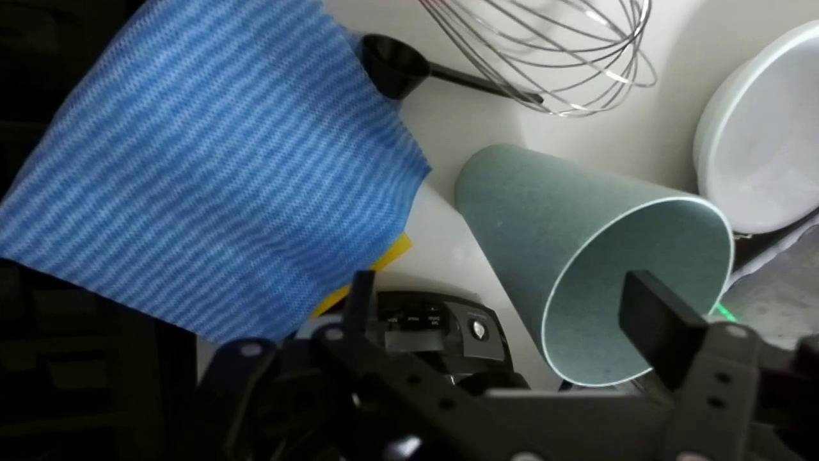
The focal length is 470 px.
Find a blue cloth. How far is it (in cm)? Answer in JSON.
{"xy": [226, 168], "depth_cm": 20.2}
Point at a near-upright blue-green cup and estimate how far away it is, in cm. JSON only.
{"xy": [572, 225], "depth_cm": 16.9}
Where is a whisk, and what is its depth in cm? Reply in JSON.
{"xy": [553, 48], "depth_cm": 25.9}
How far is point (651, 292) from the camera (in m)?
0.142
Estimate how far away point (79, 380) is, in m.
0.245
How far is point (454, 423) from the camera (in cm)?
7.9
